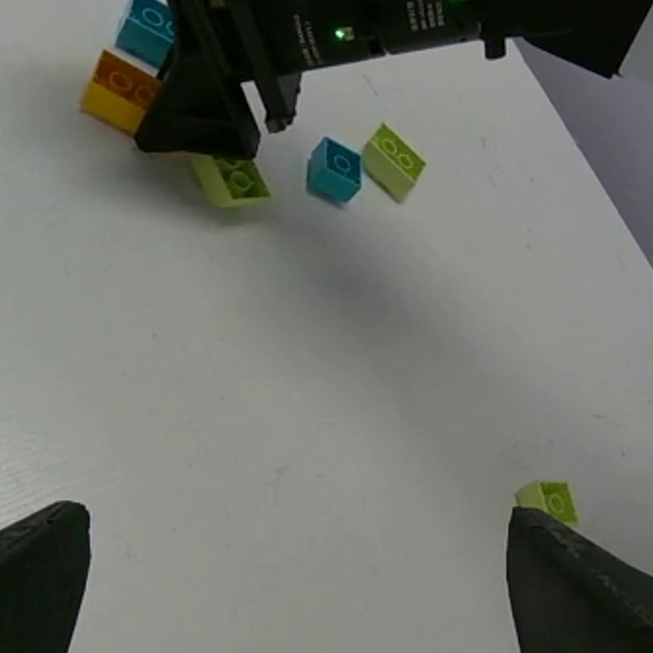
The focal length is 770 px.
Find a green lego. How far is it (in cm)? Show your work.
Pixel: (390, 161)
Endpoints: (368, 141), (413, 182)
Apparent size = √((413 - 368)² + (182 - 141)²) = 61 px
Physical size ≈ 4.4 cm
Distance = focal length · physical size / apparent size = 770 · 4.4 / 61 = 55.5 cm
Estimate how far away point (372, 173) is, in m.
0.575
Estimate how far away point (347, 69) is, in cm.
61.9
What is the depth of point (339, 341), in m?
0.494
